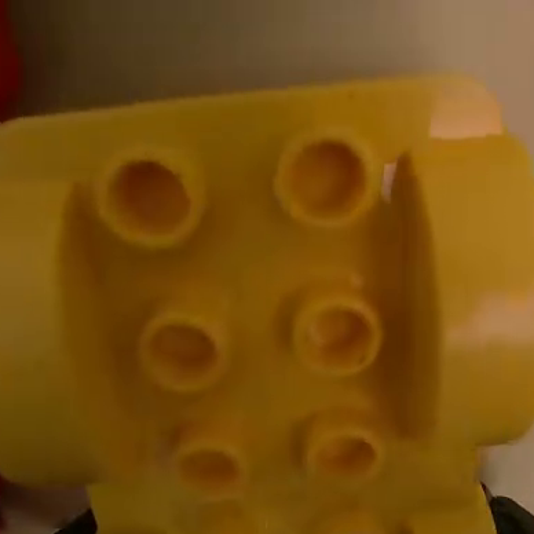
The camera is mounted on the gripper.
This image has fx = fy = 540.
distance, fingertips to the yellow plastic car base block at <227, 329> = 2.1 inches
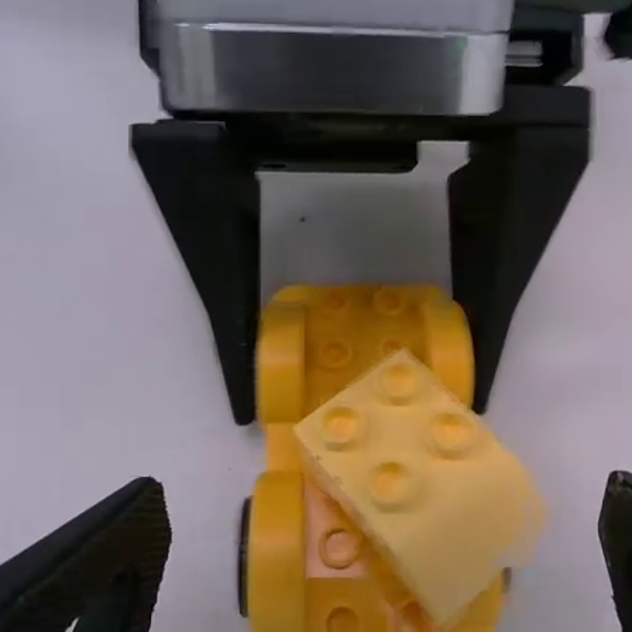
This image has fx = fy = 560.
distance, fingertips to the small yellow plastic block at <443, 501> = 0.9 inches
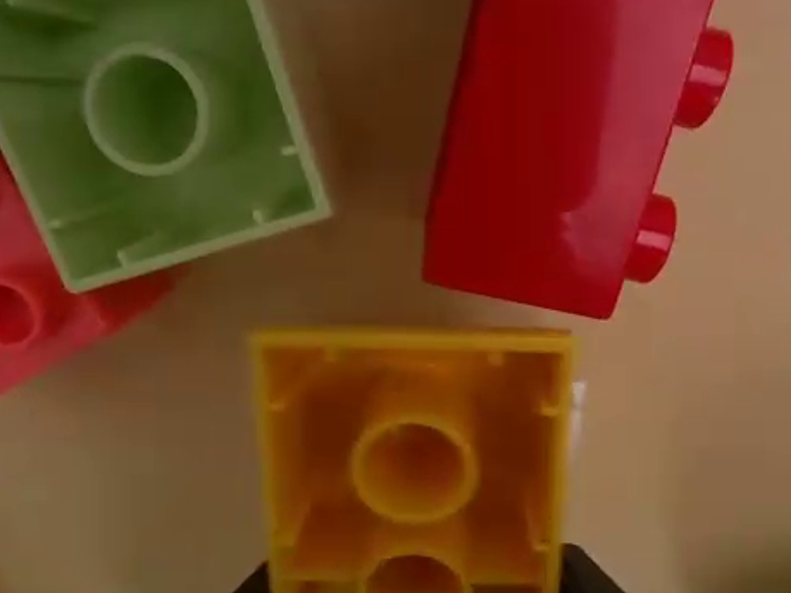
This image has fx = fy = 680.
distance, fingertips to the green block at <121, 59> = 3.0 inches
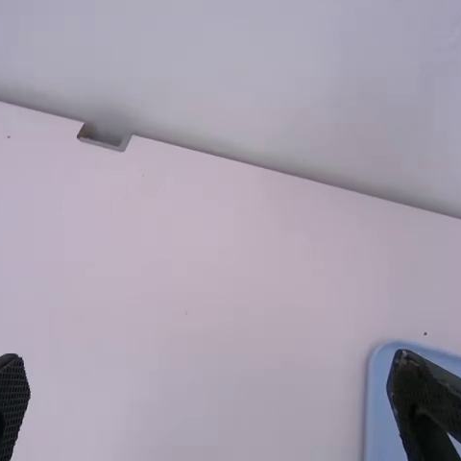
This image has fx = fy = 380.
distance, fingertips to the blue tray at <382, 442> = 12.9 inches
